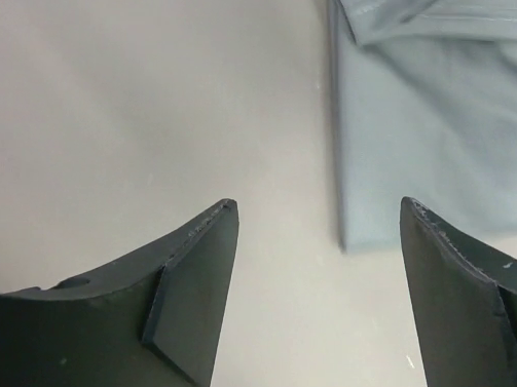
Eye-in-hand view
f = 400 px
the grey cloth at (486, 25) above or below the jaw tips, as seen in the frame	Above.
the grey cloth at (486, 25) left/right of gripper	Right.
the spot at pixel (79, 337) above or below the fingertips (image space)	Below.
